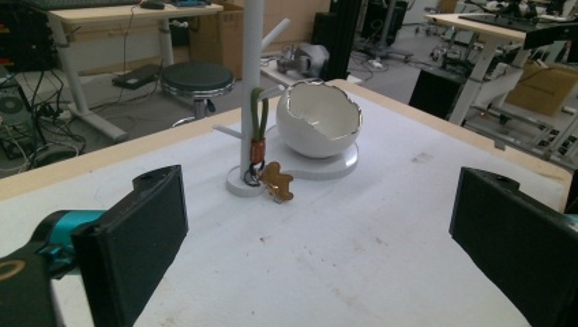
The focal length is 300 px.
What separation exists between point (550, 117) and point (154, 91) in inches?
128.17

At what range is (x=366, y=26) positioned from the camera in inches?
152.55

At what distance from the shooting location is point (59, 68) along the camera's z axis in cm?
205.8

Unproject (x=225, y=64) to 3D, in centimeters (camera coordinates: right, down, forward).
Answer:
(-47.8, -75.3, 226.7)

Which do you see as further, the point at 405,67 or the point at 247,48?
the point at 405,67

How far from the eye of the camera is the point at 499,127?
228.8 cm

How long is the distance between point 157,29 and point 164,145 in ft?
5.599

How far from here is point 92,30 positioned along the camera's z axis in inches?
66.88

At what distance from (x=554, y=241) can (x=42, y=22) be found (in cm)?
262.5

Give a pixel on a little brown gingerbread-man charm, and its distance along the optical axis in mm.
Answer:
(277, 180), 403 mm

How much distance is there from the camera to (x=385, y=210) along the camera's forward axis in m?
0.415

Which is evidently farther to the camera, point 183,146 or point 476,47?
point 476,47

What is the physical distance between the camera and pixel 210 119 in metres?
0.611

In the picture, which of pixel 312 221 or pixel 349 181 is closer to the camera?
pixel 312 221

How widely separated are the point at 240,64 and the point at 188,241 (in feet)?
7.276

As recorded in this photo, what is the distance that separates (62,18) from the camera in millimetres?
1131

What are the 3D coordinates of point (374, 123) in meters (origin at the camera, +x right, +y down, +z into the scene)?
(0.188, -0.085, 0.641)

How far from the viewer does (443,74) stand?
6.973 feet
